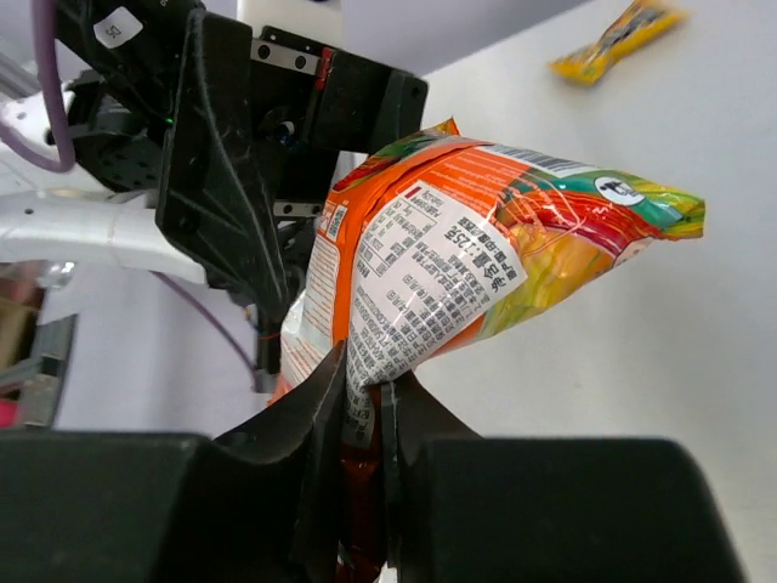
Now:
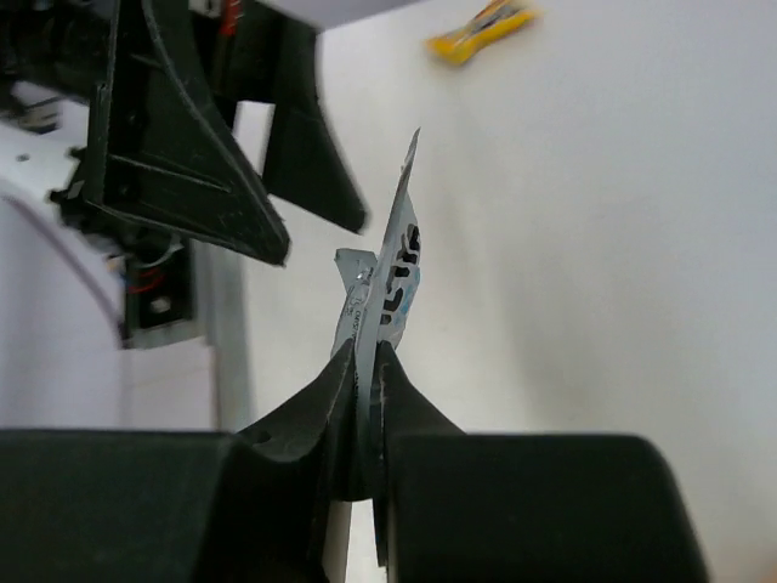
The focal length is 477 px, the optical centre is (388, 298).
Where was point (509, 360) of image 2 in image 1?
[663, 426]
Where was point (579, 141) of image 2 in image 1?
[748, 156]
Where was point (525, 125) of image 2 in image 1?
[673, 144]
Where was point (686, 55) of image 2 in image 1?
out of view
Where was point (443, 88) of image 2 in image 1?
[572, 112]
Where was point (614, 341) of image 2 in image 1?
out of view
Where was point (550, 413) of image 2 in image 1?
[723, 498]
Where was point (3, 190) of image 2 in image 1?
[156, 254]
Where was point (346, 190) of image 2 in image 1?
hidden
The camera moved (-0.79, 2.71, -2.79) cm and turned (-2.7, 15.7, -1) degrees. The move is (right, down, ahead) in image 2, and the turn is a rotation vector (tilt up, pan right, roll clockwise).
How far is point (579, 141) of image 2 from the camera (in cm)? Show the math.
Same point in image 1: (748, 156)
Lens distortion: small
Without the rotation = (748, 156) rotated by (2.7, -15.7, 1) degrees = (580, 158)
Shift in y = 158 − 141 = 17 px
Pixels from centre = 158 − 298 = -140 px
Depth = (focal length × move down − pixels from centre × move ahead) / shift = (477 × 2.71 − (-140) × (-2.79)) / 17 = (1292.67 − 390.6) / 17 = 902.07 / 17 = 53.1 cm
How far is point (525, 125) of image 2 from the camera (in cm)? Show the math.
Same point in image 1: (673, 144)
Lens distortion: small
Without the rotation = (673, 144) rotated by (2.7, -15.7, 1) degrees = (522, 141)
Shift in y = 141 − 125 = 16 px
Pixels from centre = 141 − 298 = -157 px
Depth = (focal length × move down − pixels from centre × move ahead) / shift = (477 × 2.71 − (-157) × (-2.79)) / 16 = (1292.67 − 438.03) / 16 = 854.64 / 16 = 53.4 cm
